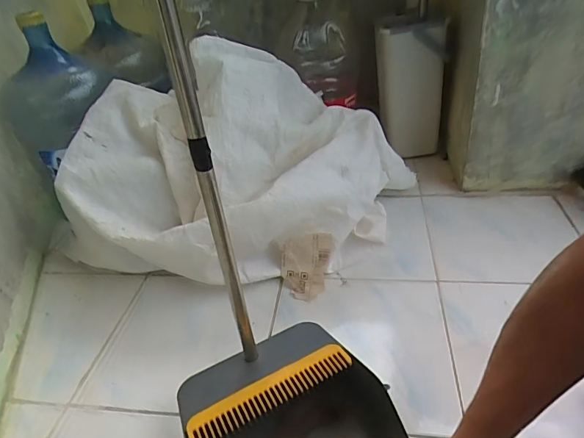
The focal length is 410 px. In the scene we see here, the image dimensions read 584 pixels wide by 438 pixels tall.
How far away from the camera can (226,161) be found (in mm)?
686

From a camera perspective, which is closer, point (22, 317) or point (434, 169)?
point (22, 317)

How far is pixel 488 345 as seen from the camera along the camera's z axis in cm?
64.2

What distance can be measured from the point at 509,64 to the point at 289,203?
0.48 m

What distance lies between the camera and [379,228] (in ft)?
2.68

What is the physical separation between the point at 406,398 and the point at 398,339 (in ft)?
0.33

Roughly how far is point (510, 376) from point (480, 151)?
0.65 m

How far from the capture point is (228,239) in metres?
0.48

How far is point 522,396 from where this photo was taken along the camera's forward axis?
349mm

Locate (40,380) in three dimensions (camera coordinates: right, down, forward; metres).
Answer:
(-0.435, 0.279, 0.712)

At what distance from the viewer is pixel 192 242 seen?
0.70 meters

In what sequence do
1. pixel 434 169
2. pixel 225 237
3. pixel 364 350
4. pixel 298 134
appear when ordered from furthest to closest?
pixel 434 169
pixel 298 134
pixel 364 350
pixel 225 237

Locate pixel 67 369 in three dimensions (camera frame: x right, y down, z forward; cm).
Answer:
(-39.4, 26.4, 72.4)

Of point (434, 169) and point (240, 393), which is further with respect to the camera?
point (434, 169)

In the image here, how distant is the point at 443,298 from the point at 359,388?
268 millimetres

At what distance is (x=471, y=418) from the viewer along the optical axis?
36.3 centimetres

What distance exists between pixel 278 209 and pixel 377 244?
0.792 ft

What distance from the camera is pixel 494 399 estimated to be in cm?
35.3

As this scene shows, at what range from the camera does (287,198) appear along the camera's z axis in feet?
2.26

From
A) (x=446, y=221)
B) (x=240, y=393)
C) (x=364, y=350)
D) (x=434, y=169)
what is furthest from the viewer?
(x=434, y=169)

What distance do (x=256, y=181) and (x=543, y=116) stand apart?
0.60 metres

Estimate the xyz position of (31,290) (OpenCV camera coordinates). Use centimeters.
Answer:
(-52.9, 14.5, 83.5)

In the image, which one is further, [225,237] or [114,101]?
[114,101]
